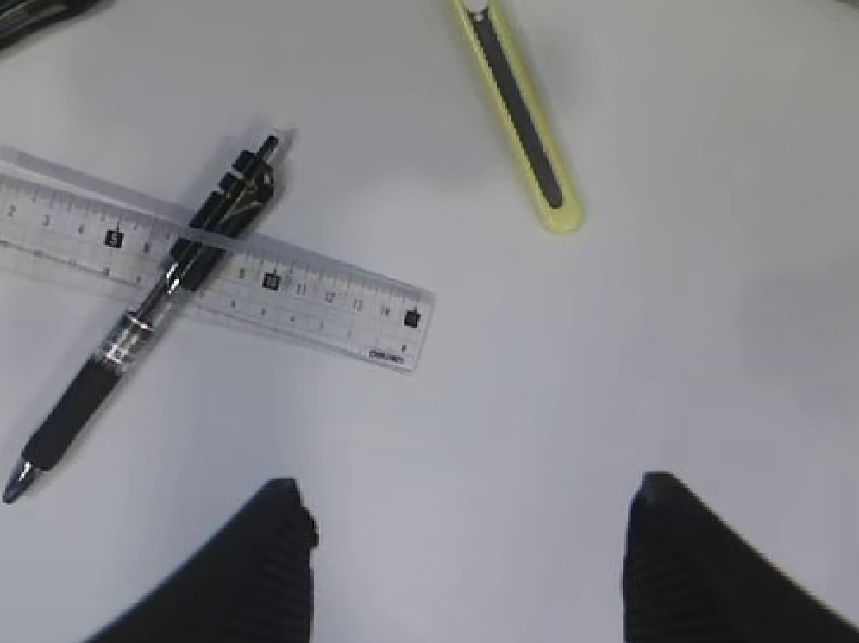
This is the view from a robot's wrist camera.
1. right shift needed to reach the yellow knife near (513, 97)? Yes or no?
yes
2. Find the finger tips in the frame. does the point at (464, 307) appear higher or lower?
higher
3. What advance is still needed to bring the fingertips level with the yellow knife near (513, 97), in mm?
199 mm
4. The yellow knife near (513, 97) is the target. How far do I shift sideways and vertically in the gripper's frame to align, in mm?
right: 21 mm, then up: 23 mm
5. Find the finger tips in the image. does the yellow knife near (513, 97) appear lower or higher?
higher
